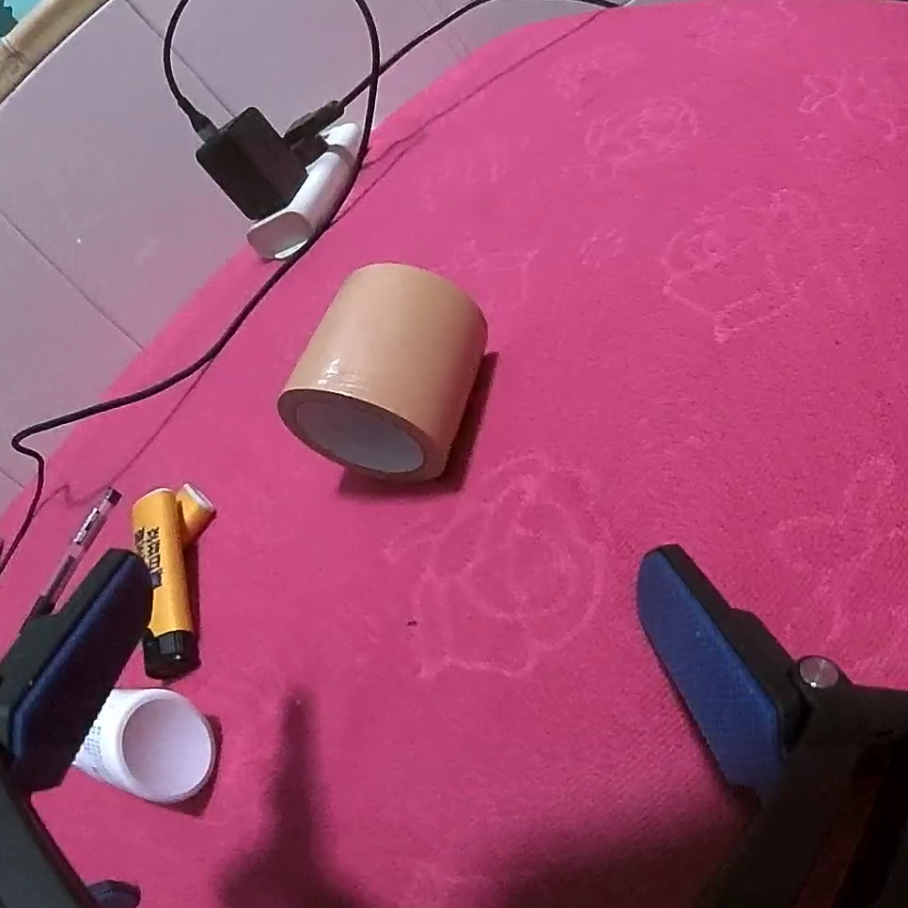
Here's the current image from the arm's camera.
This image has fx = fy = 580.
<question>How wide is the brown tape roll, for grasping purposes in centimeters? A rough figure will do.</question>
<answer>5</answer>
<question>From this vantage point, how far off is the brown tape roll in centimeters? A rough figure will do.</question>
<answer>15</answer>
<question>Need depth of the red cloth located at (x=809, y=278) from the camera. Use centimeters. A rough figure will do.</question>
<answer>13</answer>
